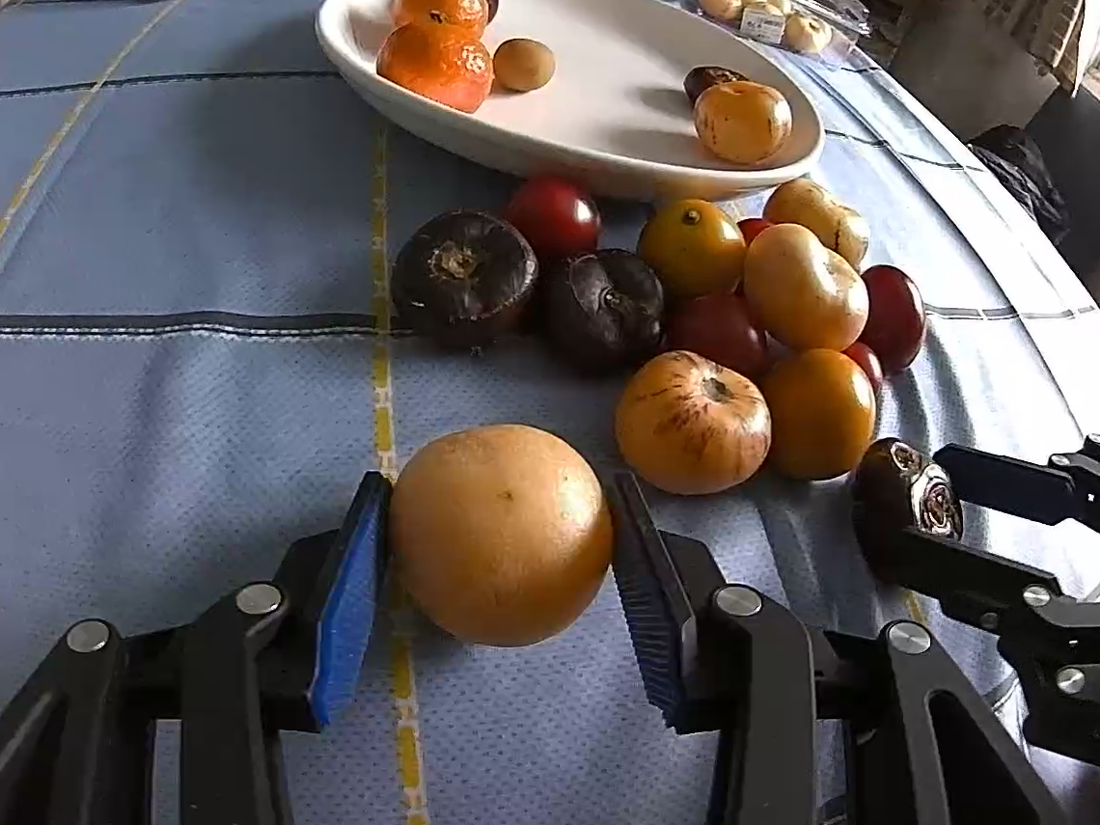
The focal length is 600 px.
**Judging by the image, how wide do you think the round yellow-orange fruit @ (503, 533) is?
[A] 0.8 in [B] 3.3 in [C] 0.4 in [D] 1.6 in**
[D]

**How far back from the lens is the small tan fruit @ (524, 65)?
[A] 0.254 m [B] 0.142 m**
[A]

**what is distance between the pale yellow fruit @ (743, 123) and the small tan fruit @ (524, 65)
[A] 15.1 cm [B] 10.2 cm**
[B]

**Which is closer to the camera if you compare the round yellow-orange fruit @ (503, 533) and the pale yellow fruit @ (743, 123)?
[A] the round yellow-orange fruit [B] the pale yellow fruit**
[A]

